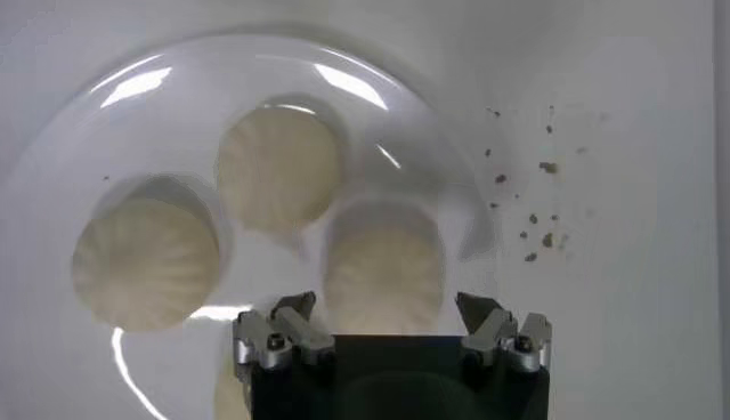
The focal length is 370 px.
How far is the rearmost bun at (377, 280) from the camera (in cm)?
26.2
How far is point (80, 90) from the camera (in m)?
0.244
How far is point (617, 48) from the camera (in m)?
0.293
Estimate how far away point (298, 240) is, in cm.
25.6
